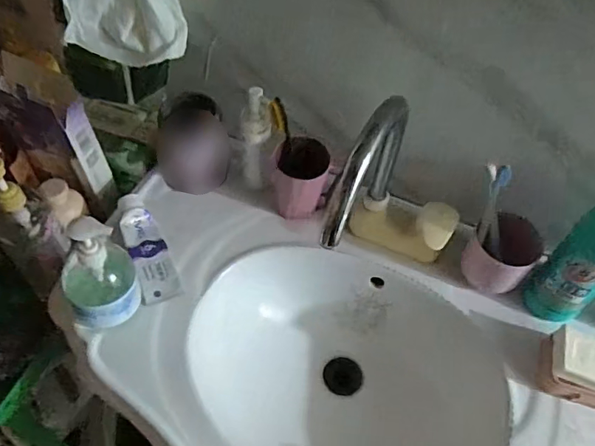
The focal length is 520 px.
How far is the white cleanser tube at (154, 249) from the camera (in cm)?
72.5
